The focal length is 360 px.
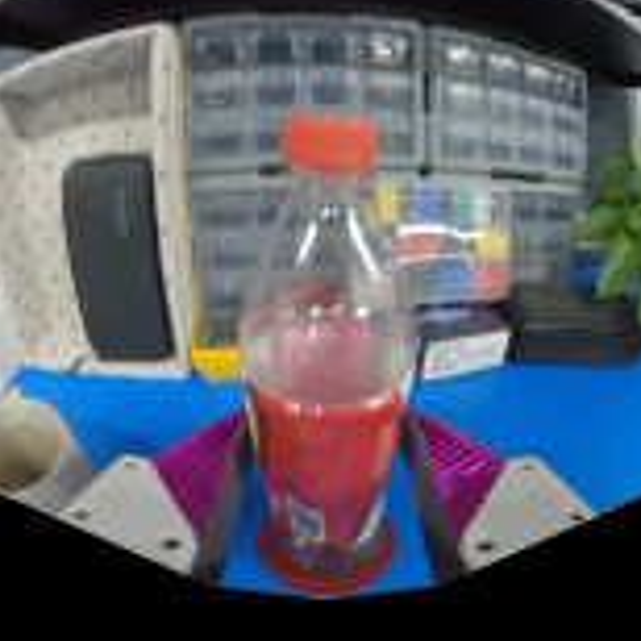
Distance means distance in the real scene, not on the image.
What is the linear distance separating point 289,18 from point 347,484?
1.357 ft

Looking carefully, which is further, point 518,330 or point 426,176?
point 426,176

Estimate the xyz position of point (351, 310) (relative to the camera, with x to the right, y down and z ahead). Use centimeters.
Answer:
(0.8, -0.3, 9.4)

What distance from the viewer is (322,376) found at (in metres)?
0.097

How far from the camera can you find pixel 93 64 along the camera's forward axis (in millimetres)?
238

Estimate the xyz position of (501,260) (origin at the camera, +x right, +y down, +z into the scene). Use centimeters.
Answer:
(21.4, -6.6, 38.7)

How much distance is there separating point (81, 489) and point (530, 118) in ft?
1.881

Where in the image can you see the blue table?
(630, 430)

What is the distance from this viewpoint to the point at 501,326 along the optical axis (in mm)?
354

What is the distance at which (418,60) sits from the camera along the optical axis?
0.321 meters

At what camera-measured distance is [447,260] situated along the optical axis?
1.246 ft

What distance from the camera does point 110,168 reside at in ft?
0.860

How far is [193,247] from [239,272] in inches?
2.47

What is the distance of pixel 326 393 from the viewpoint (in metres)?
0.098

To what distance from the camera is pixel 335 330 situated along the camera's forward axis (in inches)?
3.73

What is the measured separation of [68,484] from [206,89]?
1.253 feet

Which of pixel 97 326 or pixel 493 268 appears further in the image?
pixel 493 268

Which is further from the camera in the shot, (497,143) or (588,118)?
(588,118)
